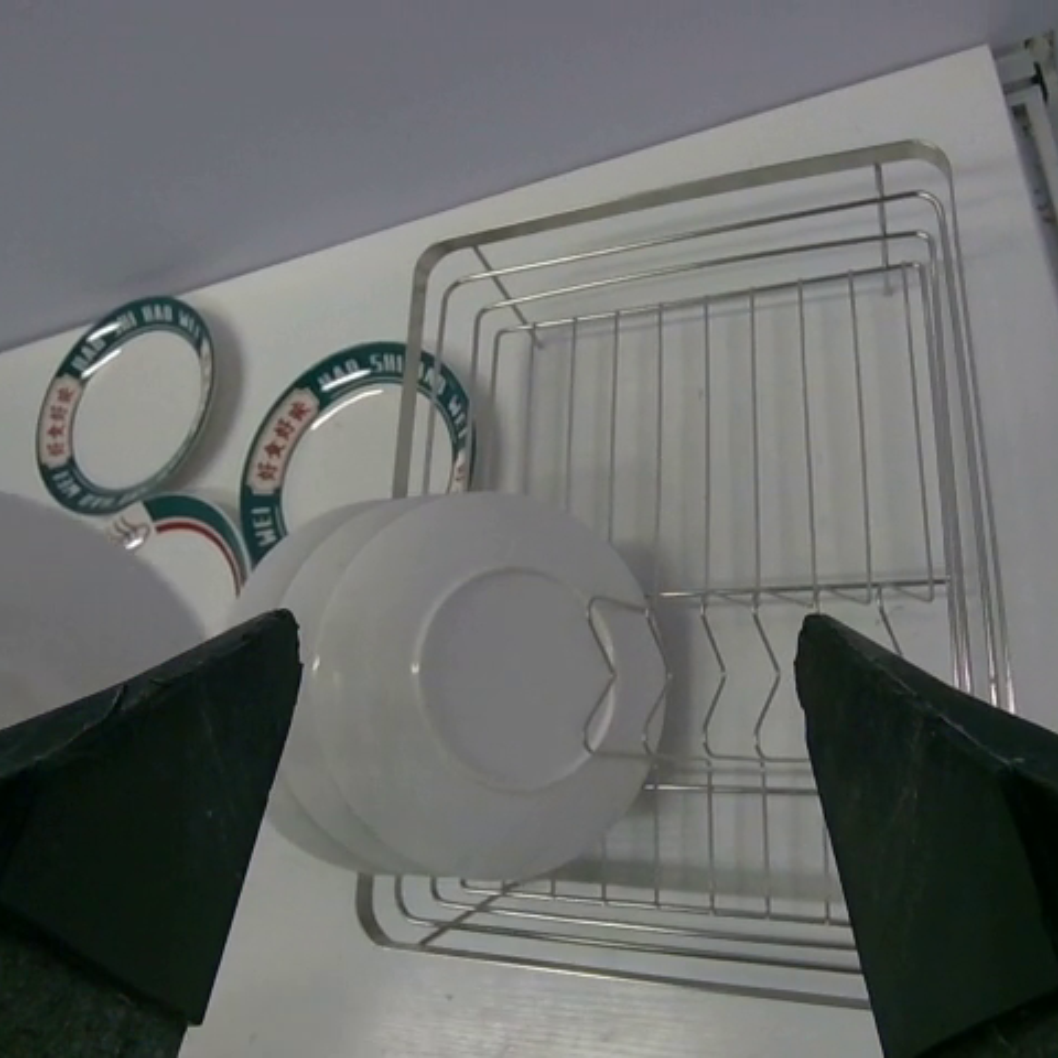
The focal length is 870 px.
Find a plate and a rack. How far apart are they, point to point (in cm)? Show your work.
Plate: at (325, 441), depth ≈ 65.4 cm
Rack: at (721, 364), depth ≈ 55.0 cm
Gap across the image ≈ 28.4 cm
Depth gap = 65.4 - 55.0 = 10.4 cm
Straight-line distance = sqrt(gap across the image^2 + depth gap^2) = sqrt(28.4^2 + 10.4^2) = 30.2 cm
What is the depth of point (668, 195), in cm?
55.9
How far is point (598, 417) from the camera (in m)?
0.57
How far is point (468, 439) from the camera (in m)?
0.59
